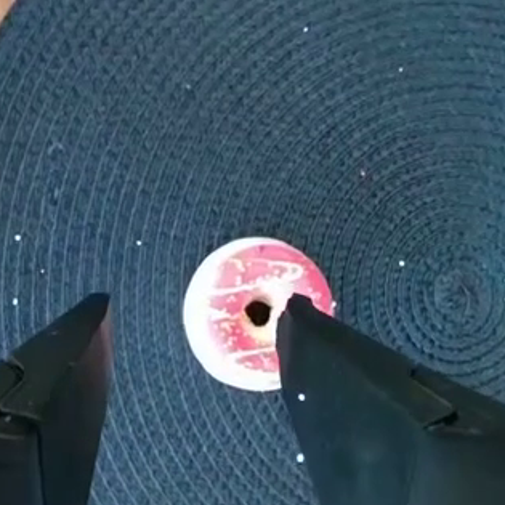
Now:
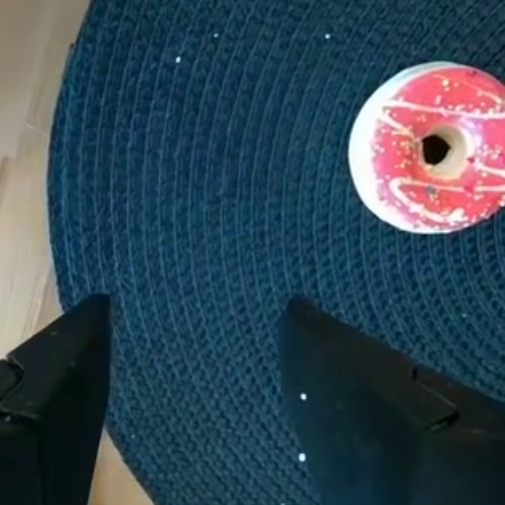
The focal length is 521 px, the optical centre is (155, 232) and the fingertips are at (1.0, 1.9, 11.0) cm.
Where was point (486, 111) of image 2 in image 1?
[282, 276]
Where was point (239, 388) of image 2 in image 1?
out of view
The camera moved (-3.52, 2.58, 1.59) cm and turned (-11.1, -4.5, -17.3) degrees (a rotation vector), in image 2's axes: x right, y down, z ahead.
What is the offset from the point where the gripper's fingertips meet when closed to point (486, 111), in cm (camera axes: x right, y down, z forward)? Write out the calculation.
Match in image 1: (282, 276)
Lens distortion: small
Without the rotation = (282, 276) rotated by (11.1, 4.5, 17.3) degrees = (321, 219)
Shift in x = 321 - 486 = -165 px
Pixels from centre = 321 - 155 = 166 px
Depth = (focal length × move right - pixels from centre × move ahead) / shift = (521 × (-3.52) - 166 × 1.59) / (-165) = (-1833.92 - 263.94) / (-165) = -2097.86 / (-165) = 12.7 cm
Right of the camera = (x - centre x) × depth / focal length = (486 - 155) × 12.7 / 521 = 8.1 cm
Down from the camera = (y - centre y) × depth / focal length = (111 - 232) × 12.7 / 521 = -2.9 cm
From the fingertips = (right, down, depth) - fingertips = (8.1, -2.9, 12.7) - (1.0, 1.9, 11.0) = (7.1, -4.8, 1.7) cm
Between the fingers? no
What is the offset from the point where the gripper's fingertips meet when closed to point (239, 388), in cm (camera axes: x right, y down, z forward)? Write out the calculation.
Match in image 1: out of view, so can't triangulate
Depth ≈ 16.7 cm
Right of the camera = (x - centre x) × depth / focal length = (239 - 155) × 16.7 / 521 = 2.7 cm
Down from the camera = (y - centre y) × depth / focal length = (388 - 232) × 16.7 / 521 = 5.0 cm
From the fingertips = (right, down, depth) - fingertips = (2.7, 5.0, 16.7) - (1.0, 1.9, 11.0) = (1.7, 3.1, 5.7) cm
Between the fingers? no
